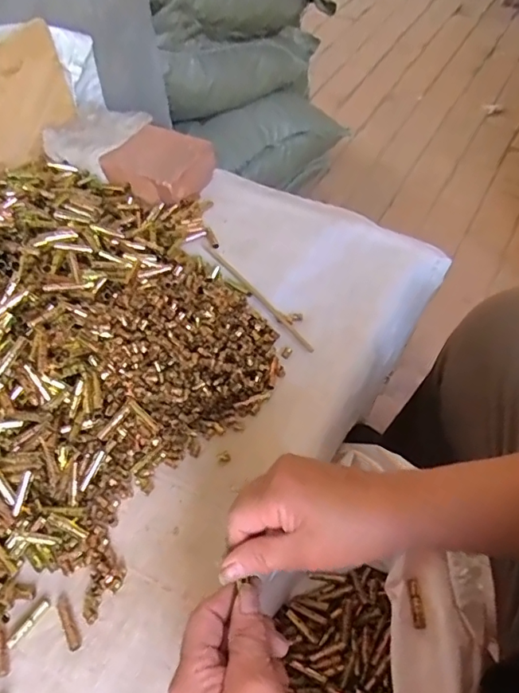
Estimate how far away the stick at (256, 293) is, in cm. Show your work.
Opposite edges: (205, 243), (313, 349)
Actual span ≈ 18.3 cm
Apparent span = √((313 - 205)² + (349 - 243)²) = 151 px
Focal length ≈ 510 px
Depth = focal length × actual span / apparent span = 510 × 18.3 / 151 = 61.8 cm
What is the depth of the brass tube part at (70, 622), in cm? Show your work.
Opposite edges: (61, 594), (77, 650)
Actual span ≈ 4.9 cm
Apparent span = √((77 - 61)² + (650 - 594)²) = 58 px
Depth = focal length × actual span / apparent span = 510 × 4.9 / 58 = 43.1 cm
